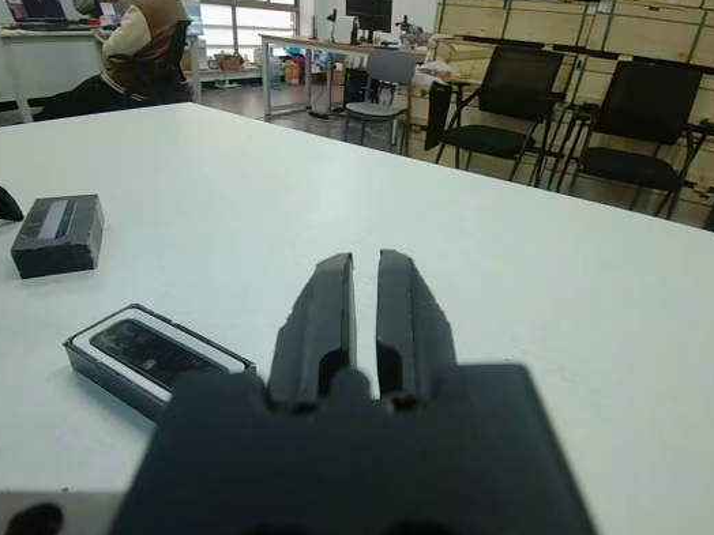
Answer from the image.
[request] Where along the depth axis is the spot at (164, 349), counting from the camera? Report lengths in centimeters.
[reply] around 24.2 cm
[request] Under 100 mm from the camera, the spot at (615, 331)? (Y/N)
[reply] N
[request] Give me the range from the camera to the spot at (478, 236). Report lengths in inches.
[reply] around 18.9 in
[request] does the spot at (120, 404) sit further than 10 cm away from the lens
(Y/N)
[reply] Y
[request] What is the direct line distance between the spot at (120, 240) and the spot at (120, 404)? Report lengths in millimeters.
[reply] around 223 mm
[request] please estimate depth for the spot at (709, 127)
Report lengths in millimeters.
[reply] around 2081 mm
